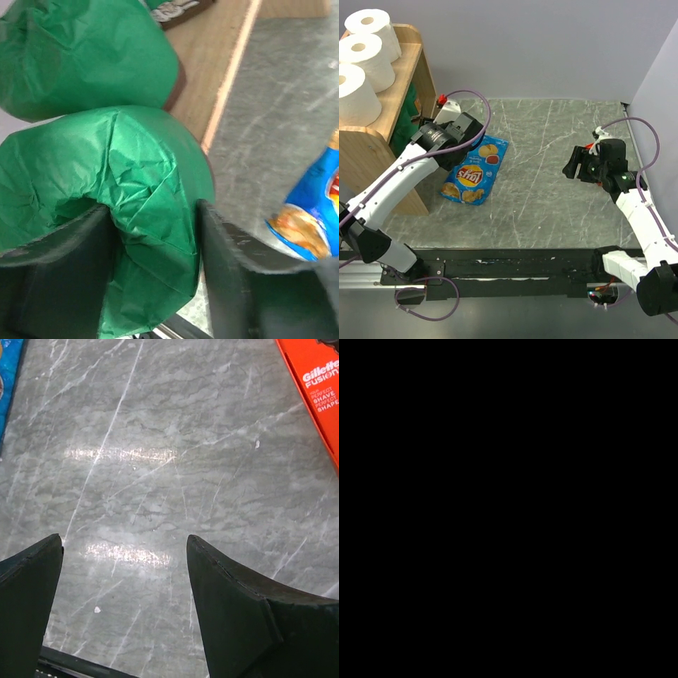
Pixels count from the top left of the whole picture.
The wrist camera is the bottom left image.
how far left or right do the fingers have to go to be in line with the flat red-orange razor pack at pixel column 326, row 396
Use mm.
Right 169 millimetres.
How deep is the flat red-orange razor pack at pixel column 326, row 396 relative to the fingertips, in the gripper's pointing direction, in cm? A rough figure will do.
~14 centimetres.
